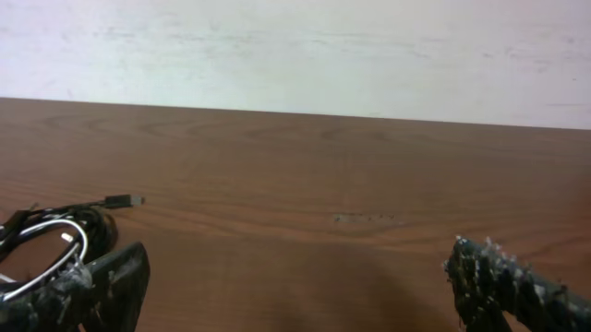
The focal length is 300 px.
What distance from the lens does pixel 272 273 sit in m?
0.288

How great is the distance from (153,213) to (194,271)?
10.8 cm

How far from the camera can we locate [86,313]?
68 mm

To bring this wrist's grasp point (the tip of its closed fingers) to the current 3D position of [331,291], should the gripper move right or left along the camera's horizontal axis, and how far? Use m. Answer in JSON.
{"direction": "right", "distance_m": 0.035}

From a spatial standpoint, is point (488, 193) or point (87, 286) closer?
point (87, 286)

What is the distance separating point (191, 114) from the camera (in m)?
0.603

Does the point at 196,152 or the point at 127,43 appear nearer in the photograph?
the point at 196,152

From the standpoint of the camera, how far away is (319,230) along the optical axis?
33.8 cm

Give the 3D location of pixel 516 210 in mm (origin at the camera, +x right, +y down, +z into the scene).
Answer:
(281, 58, 372)

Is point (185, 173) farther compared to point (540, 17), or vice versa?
point (540, 17)

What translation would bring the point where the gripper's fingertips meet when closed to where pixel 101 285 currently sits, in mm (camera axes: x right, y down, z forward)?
(-46, -5, -23)

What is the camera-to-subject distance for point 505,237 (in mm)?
333

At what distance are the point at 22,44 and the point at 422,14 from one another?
2.540 feet

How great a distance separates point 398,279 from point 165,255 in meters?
0.231

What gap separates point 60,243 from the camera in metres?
0.314

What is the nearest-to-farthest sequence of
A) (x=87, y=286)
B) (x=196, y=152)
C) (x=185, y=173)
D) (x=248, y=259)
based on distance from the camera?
1. (x=87, y=286)
2. (x=248, y=259)
3. (x=185, y=173)
4. (x=196, y=152)

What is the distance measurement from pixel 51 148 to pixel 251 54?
0.373 m

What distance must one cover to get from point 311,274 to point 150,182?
258mm

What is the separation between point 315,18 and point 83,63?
47.9 cm

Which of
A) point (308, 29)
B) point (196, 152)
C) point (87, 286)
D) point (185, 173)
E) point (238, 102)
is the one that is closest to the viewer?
point (87, 286)

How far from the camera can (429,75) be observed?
0.555 m

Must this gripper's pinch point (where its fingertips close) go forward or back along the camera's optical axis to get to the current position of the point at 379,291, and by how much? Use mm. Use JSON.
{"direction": "forward", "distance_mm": 178}

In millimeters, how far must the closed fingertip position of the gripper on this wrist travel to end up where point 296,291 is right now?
194

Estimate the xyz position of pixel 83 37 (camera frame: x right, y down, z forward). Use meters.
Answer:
(-0.409, -0.250, 0.581)

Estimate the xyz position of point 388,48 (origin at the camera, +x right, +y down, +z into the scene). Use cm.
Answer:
(17.2, -21.0, 53.8)

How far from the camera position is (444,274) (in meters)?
0.290

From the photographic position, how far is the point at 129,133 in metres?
0.530
